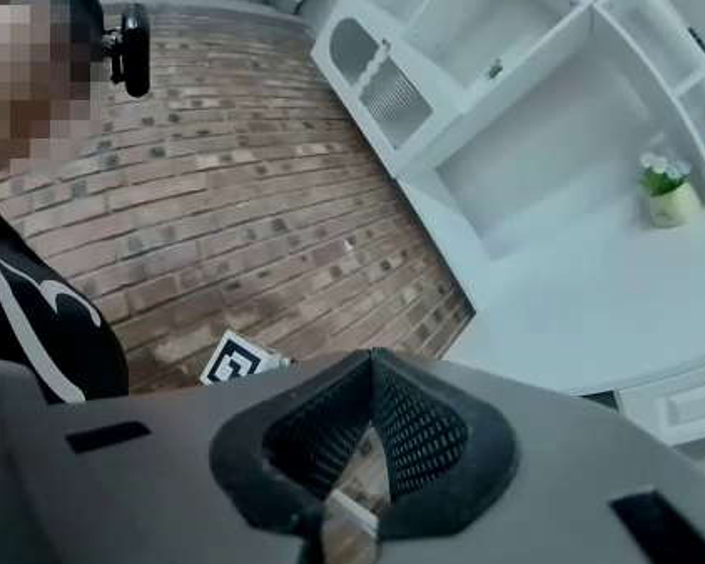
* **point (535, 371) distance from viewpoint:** 36.7 centimeters
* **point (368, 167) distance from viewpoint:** 89.6 centimeters
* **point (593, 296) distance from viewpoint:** 40.4 centimeters
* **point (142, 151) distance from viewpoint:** 49.1 centimeters
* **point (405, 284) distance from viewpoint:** 81.3 centimeters
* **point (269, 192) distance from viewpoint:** 65.7 centimeters
